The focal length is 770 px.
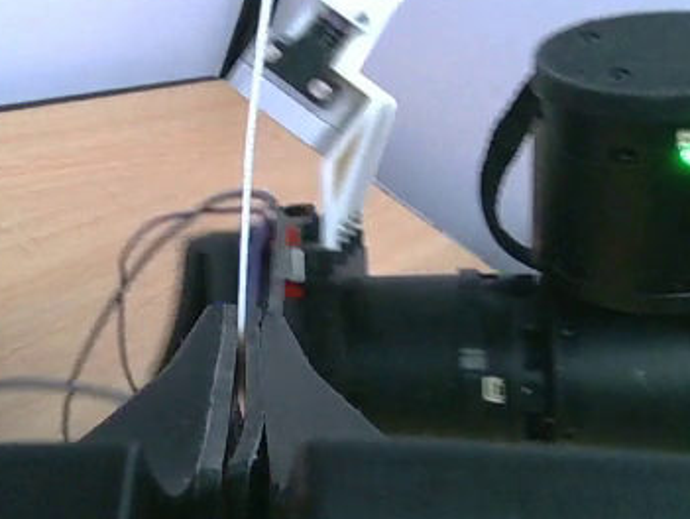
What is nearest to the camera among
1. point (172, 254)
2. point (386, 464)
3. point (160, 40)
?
point (386, 464)

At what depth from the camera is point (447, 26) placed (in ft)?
2.494

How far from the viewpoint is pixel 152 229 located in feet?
1.872

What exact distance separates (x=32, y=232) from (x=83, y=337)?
0.105 meters

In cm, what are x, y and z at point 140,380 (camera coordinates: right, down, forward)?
(-12.2, 7.2, 44.9)

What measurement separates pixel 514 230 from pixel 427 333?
581 millimetres

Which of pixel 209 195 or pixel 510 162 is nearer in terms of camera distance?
pixel 510 162

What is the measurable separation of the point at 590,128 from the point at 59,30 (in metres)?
0.615

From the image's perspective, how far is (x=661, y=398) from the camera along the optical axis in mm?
211

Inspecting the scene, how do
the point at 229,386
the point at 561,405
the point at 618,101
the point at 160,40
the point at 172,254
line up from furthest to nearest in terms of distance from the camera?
1. the point at 160,40
2. the point at 172,254
3. the point at 561,405
4. the point at 618,101
5. the point at 229,386

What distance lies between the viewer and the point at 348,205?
8.91 inches

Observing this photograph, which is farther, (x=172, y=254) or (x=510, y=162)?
(x=172, y=254)

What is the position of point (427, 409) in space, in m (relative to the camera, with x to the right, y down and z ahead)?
(0.022, 0.042, 0.220)

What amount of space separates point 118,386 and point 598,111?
0.340 meters

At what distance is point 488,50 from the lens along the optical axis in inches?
29.34

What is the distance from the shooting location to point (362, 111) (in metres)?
0.220

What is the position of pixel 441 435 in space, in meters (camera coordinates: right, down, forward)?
(0.026, 0.049, 0.223)

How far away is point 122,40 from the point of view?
741 millimetres

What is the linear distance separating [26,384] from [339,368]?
0.268 meters

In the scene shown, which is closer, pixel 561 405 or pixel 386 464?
pixel 386 464

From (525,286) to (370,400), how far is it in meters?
0.055

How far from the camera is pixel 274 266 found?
197 millimetres

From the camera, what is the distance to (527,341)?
21.8 centimetres
